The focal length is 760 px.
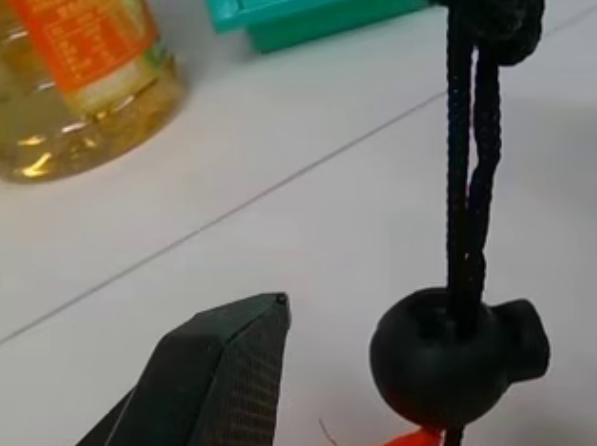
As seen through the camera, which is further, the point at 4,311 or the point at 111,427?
the point at 4,311

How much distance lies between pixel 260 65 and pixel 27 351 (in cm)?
19.8

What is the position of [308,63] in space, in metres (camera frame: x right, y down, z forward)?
(0.006, -0.076, 0.369)

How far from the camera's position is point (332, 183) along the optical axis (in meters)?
0.269

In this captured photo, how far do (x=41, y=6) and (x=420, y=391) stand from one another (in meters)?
0.273

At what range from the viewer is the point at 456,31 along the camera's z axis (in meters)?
0.079

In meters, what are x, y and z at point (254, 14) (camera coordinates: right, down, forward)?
(-0.019, -0.097, 0.363)

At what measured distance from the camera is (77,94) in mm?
331

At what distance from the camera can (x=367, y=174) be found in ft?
0.873

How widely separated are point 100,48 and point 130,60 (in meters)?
0.014

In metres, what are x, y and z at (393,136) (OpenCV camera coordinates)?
(0.036, -0.032, 0.283)

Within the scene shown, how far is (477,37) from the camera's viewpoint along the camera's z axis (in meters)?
0.076

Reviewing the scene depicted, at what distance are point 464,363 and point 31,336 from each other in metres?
0.189

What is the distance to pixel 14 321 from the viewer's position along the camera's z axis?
0.846 ft

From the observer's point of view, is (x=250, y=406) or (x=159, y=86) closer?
(x=250, y=406)

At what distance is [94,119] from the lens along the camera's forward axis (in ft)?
1.105

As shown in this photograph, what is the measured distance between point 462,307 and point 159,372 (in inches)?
1.48

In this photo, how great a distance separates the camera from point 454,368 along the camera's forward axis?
90 mm

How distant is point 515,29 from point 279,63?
312 millimetres

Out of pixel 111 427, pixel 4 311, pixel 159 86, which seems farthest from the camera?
pixel 159 86

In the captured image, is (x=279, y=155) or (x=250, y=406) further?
(x=279, y=155)

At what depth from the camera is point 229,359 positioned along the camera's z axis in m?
0.083

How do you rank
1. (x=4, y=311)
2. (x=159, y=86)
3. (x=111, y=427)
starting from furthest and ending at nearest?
(x=159, y=86), (x=4, y=311), (x=111, y=427)
